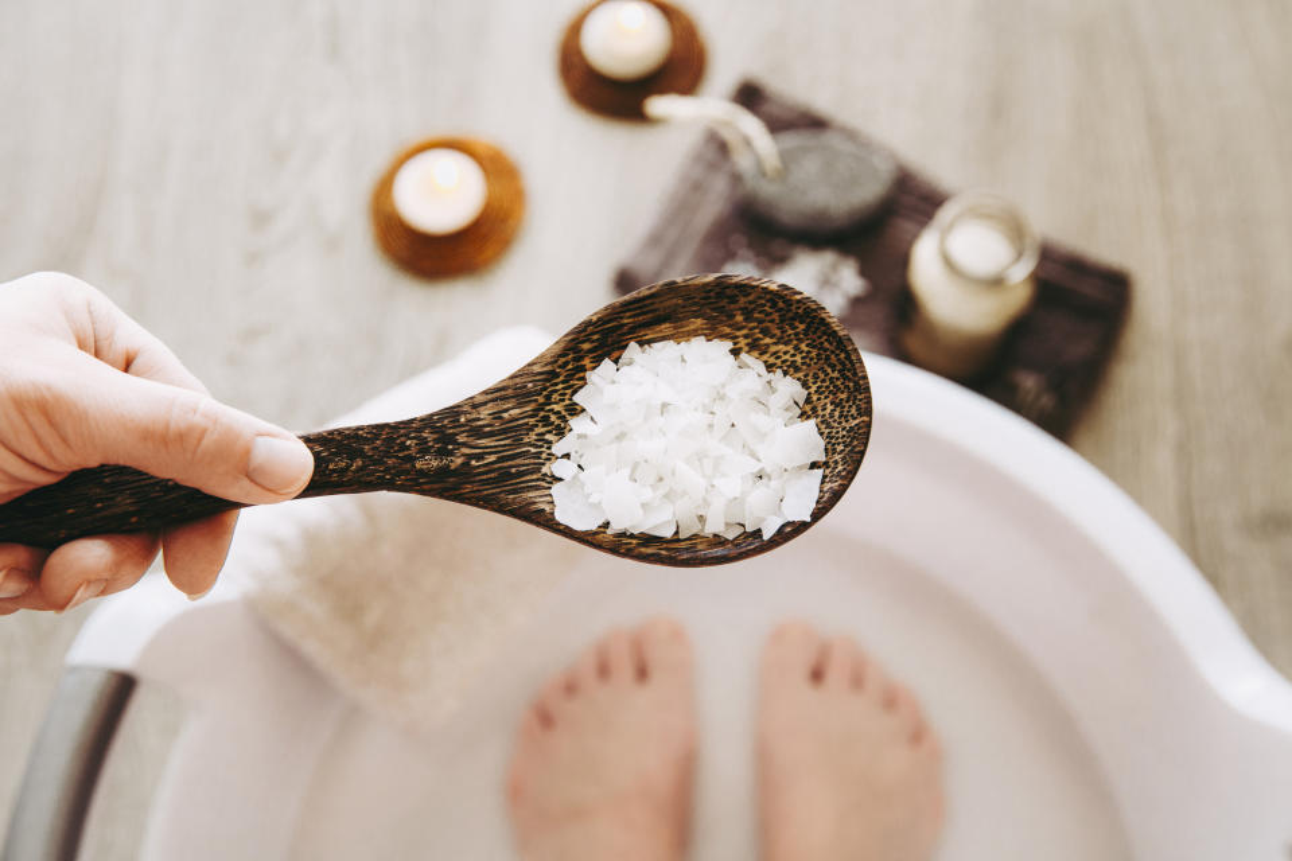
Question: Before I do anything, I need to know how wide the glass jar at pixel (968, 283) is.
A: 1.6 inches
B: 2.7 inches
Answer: B

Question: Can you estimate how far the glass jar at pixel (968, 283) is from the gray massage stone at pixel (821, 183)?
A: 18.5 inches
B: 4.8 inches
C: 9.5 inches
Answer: B

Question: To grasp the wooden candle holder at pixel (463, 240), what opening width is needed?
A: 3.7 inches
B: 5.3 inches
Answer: A

